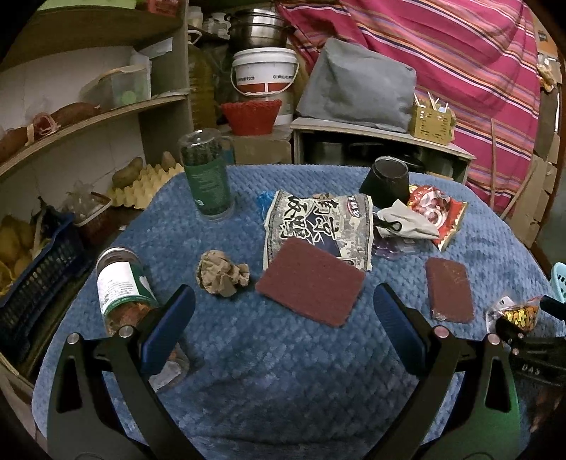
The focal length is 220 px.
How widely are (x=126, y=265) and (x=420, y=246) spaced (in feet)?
1.14

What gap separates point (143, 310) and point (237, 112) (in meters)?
0.72

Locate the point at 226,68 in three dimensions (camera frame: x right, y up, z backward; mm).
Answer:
(-266, 749, -820)

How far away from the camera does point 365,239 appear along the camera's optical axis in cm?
22.4

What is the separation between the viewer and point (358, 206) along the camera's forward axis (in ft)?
0.76

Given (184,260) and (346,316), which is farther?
(184,260)

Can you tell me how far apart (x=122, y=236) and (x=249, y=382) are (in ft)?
0.95

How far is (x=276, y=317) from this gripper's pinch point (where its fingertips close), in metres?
0.07

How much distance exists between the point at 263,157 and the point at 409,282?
598mm

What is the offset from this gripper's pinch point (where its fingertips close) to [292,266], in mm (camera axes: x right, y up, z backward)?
(8, -2, -65)

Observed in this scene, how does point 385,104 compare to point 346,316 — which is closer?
point 346,316

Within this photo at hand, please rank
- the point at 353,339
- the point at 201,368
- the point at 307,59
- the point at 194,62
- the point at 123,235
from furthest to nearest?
1. the point at 307,59
2. the point at 194,62
3. the point at 123,235
4. the point at 353,339
5. the point at 201,368

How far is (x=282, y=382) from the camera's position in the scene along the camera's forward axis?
0.431 ft

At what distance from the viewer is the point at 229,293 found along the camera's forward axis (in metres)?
0.19

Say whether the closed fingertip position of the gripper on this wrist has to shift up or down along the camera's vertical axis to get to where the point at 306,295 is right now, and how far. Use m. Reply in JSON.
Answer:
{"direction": "down", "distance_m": 0.025}

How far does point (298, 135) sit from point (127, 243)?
2.221 feet

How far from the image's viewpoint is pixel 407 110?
2.189 ft

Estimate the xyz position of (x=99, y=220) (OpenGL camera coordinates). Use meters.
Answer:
(-0.440, 0.011, -0.389)

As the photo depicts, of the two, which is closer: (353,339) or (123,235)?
(353,339)

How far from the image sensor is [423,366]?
2.12 inches

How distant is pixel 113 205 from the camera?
541 millimetres

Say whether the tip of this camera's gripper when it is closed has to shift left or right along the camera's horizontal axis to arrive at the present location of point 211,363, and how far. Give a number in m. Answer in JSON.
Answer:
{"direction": "left", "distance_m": 0.057}

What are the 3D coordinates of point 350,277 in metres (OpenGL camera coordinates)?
(0.061, -0.047, -0.188)

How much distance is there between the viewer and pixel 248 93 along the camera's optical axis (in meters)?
0.81

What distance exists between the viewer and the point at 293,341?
0.16 metres

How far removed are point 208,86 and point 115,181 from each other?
21.54 inches

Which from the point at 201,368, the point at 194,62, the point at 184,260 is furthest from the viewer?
the point at 194,62
